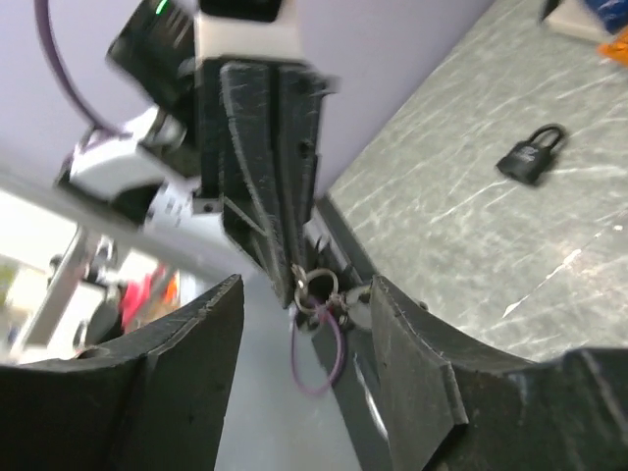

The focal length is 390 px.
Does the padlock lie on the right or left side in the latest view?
Right
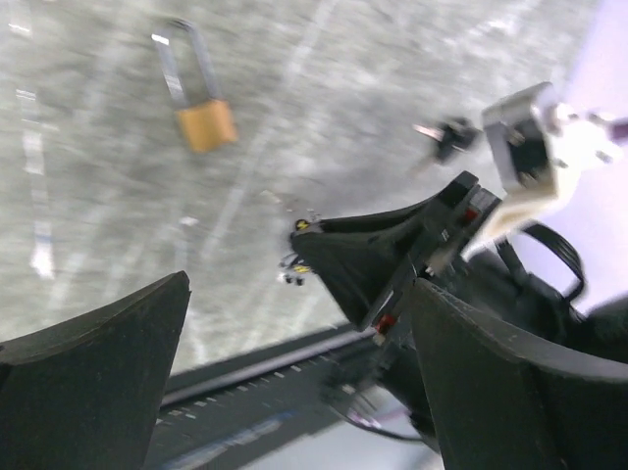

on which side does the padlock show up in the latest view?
Left
